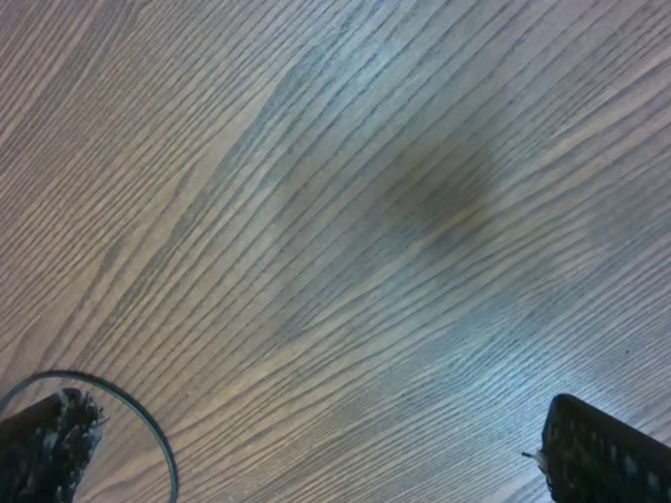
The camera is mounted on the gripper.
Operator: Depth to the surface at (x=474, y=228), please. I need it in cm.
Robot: 25.8 cm
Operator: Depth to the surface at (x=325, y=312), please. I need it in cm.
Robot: 28.2 cm
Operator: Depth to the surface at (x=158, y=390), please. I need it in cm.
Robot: 31.2 cm
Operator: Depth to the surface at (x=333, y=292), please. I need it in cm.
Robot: 27.9 cm
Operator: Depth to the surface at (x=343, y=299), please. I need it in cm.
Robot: 27.9 cm
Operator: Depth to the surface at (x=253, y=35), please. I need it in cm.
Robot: 24.8 cm
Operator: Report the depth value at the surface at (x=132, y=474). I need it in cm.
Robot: 33.4 cm
